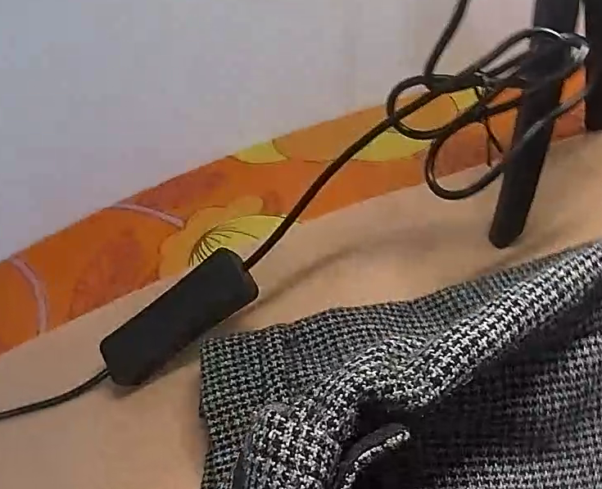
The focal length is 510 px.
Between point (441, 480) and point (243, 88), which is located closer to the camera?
point (441, 480)

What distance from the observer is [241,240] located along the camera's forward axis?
0.230 m

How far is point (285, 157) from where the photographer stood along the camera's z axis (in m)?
0.266

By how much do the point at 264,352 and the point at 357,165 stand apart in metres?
0.122

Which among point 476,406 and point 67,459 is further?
point 67,459

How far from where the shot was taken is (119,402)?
178 millimetres

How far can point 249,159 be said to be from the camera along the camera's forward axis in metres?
0.272

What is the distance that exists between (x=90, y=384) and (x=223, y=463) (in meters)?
0.079

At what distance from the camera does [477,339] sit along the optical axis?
0.361 feet

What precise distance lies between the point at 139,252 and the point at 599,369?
0.676 feet

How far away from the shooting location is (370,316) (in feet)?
0.524

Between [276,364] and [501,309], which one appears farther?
[276,364]

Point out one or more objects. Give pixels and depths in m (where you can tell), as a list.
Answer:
- black cable (477, 113)
- inline box (182, 318): 0.178 m

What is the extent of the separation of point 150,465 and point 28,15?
20.8 cm

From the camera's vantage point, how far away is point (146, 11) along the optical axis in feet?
0.709

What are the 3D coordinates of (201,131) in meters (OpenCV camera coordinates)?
(-0.053, -0.062, 0.266)

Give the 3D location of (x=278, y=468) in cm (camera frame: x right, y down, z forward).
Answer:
(-0.4, 4.3, 9.0)

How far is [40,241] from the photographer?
0.896 ft
